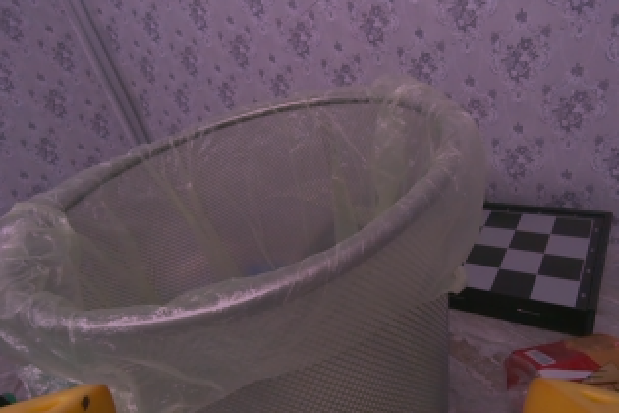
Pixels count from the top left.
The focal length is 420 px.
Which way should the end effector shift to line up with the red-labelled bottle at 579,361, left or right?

Right.

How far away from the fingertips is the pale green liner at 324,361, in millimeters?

94 mm.

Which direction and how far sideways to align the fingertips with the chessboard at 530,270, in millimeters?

Right: 241 mm.

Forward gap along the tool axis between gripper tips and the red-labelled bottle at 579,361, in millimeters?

190 mm.

